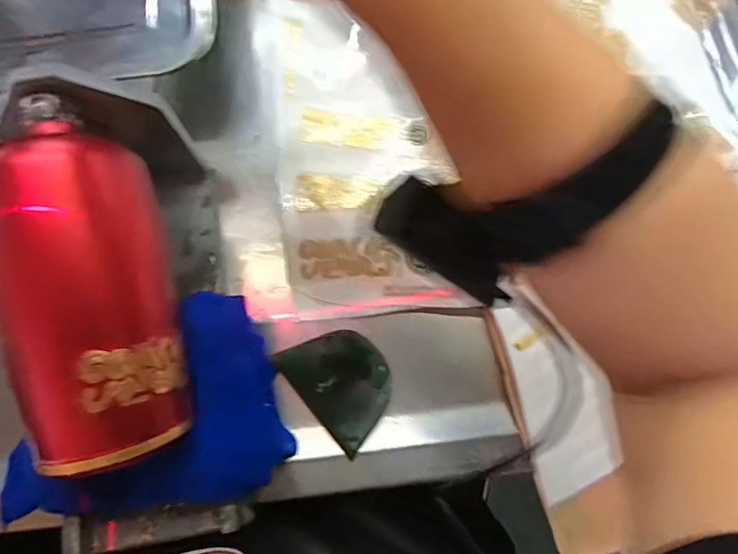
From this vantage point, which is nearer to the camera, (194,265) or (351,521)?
(351,521)

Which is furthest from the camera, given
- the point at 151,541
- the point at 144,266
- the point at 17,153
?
the point at 151,541

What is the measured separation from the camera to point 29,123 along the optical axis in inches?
10.35

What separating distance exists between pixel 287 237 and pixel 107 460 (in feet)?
0.58

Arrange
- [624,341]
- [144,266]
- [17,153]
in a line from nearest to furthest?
[624,341], [17,153], [144,266]

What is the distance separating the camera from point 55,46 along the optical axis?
13.50 inches

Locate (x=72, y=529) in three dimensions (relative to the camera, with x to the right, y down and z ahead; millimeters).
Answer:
(-172, 146, 294)

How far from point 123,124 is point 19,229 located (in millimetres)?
94

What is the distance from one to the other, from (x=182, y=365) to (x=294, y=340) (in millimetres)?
92

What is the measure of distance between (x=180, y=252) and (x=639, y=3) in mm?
406

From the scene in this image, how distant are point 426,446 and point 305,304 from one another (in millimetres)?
126

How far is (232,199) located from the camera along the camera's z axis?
0.38 metres

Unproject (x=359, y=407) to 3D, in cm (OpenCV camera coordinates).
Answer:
(-0.6, 8.6, 33.3)

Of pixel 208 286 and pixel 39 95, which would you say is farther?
pixel 208 286

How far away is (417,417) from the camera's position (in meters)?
0.34

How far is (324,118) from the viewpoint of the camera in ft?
1.23

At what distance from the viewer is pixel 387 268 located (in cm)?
34.4

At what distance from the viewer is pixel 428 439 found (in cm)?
33.7

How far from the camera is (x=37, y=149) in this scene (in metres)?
0.25

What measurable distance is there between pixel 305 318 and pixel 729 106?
0.34 meters

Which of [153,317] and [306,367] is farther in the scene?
[306,367]

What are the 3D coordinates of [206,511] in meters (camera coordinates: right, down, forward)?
(-0.100, 0.145, 0.313)

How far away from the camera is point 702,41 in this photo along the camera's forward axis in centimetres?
39.2
